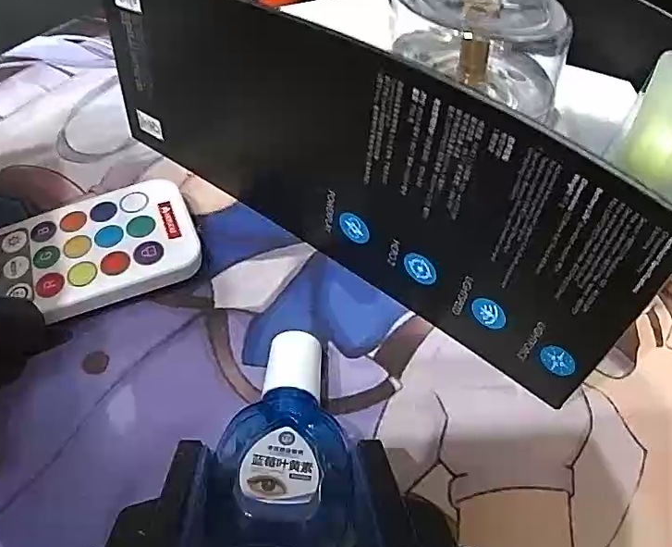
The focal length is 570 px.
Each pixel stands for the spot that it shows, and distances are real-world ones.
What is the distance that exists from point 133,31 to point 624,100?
0.160 m

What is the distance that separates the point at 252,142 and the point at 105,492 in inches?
3.99

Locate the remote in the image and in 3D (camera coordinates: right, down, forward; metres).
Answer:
[87,248], at (-0.071, -0.008, 0.152)

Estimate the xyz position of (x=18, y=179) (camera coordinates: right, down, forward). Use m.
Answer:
(-0.116, -0.037, 0.184)

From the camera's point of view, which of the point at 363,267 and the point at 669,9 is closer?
the point at 363,267

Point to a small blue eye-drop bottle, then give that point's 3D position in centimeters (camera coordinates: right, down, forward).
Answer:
(276, 475), at (-1.1, 4.0, 10.6)

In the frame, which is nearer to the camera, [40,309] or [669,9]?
[40,309]

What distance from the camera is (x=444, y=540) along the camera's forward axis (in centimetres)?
8.3

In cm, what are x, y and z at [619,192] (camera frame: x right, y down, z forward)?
(5.3, -1.5, 9.5)

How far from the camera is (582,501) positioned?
0.128 meters

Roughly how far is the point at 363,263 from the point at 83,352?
0.082 meters

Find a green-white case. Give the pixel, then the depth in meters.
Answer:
[669,123], 0.095 meters

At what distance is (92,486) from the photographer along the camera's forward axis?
4.73 inches

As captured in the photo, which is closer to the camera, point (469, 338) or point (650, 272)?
point (650, 272)

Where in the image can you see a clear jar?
(480, 35)

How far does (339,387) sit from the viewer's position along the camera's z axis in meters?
0.143

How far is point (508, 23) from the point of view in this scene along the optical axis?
0.114m

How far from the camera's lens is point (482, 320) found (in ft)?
0.465

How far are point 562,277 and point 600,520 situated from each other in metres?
0.065

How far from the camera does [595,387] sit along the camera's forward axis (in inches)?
5.87

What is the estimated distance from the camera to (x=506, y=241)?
0.397 feet
